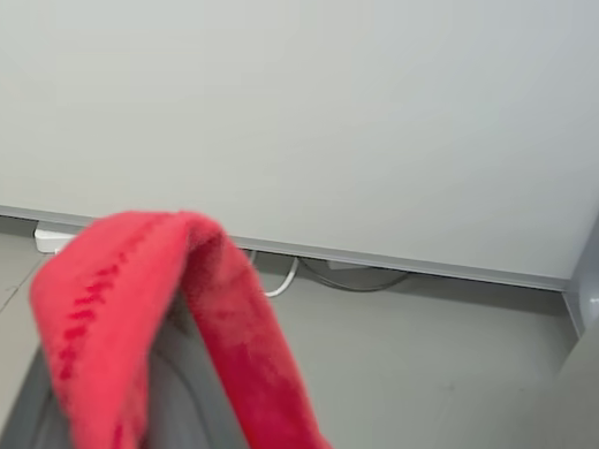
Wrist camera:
Seen from the camera, the point at (40,91) lies at a depth of 0.693m.
Of the point at (562,269) and the point at (445,115), the one farther from the camera is the point at (562,269).
The point at (162,161) and the point at (423,174) are 0.317m apart.
The z-distance from the camera to the point at (392,68) is 0.640m.
The segment joining the point at (543,135) and the point at (392,68) has a length of 0.170m.
